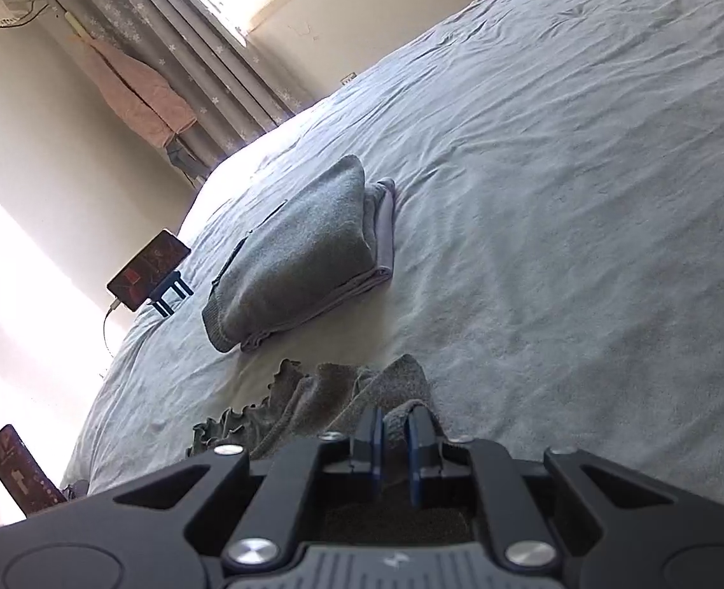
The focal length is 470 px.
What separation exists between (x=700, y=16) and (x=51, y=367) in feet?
5.810

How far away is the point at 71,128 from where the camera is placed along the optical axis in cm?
189.2

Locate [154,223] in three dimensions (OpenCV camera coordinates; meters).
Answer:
(-1.031, -0.349, 2.171)

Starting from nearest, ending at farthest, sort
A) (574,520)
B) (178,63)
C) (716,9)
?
1. (574,520)
2. (716,9)
3. (178,63)

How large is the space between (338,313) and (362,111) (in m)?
0.646

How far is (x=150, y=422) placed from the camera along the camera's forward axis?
51.8cm

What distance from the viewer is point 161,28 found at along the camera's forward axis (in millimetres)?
1951

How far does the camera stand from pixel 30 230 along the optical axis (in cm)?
145.6

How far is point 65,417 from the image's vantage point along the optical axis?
4.109 ft

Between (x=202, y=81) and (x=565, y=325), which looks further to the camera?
(x=202, y=81)

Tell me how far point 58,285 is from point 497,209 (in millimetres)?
1650

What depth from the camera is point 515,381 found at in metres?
0.243

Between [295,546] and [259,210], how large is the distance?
0.854m

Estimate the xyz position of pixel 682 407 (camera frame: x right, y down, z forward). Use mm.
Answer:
(137, 49, 166)

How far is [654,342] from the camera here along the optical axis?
0.197 m

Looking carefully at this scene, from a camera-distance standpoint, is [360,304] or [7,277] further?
[7,277]

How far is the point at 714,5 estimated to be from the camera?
0.371 metres

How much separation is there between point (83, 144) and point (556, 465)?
2.438 metres

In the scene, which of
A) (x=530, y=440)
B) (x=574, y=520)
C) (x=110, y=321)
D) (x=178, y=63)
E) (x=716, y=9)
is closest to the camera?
(x=574, y=520)

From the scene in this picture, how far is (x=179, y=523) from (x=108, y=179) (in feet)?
7.738

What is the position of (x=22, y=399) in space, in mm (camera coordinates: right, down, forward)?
(-1032, 309, 1136)

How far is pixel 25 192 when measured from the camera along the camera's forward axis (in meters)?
1.498

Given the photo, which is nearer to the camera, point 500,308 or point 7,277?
point 500,308
